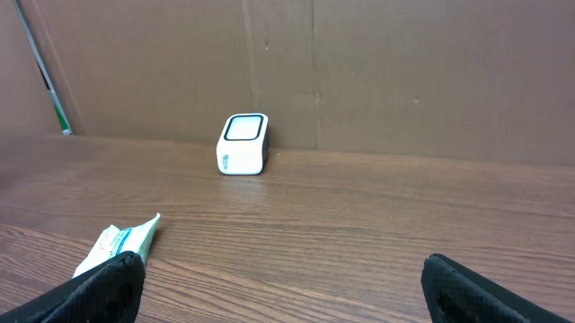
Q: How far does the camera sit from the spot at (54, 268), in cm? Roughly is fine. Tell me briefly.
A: The distance between the lens and the spot at (54, 268) is 37 centimeters.
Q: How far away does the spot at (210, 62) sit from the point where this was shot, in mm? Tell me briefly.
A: Along the camera's viewing axis, the spot at (210, 62) is 667 millimeters out.
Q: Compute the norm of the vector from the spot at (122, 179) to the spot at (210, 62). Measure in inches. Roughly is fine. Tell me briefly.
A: A string stretched from the spot at (122, 179) to the spot at (210, 62) would measure 13 inches.
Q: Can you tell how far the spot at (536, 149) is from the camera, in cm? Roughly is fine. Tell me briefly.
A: From where the picture was taken, the spot at (536, 149) is about 52 centimeters away.
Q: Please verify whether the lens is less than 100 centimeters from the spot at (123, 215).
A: yes
